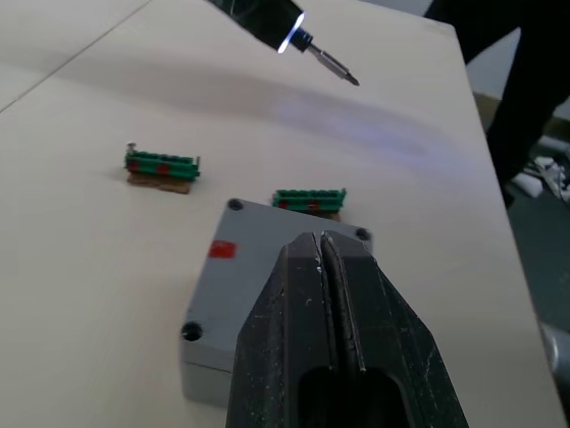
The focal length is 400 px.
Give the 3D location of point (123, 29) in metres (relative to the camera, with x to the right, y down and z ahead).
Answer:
(-0.151, -0.174, 0.371)

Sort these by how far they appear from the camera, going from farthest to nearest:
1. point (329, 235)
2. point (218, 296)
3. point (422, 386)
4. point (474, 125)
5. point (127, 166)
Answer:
point (474, 125) > point (127, 166) > point (218, 296) > point (329, 235) > point (422, 386)

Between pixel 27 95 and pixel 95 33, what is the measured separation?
0.370 ft

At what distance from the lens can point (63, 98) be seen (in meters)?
0.28

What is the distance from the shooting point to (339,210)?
24.4 cm

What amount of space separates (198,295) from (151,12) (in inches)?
14.43

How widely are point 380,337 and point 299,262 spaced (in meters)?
0.02

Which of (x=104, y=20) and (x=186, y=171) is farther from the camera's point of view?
(x=104, y=20)

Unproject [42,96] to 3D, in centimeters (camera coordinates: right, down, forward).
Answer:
(-17.3, -8.4, 28.0)

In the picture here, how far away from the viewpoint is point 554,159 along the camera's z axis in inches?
58.27

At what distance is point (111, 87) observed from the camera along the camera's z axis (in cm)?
30.1

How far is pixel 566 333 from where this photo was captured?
312 mm

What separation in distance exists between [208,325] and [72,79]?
25.6 cm

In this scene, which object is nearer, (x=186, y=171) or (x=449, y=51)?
(x=186, y=171)

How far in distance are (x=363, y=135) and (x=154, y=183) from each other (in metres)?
0.17

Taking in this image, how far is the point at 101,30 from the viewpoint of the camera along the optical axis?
362 mm

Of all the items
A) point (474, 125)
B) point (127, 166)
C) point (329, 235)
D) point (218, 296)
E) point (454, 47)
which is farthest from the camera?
point (454, 47)

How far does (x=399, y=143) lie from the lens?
12.54 inches

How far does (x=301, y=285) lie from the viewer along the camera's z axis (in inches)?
2.73

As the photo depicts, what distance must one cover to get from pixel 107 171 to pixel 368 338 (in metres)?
0.23

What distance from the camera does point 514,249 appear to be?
0.869 feet

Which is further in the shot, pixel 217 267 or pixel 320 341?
pixel 217 267

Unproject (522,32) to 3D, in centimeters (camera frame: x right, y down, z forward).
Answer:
(50.8, -39.0, 85.4)
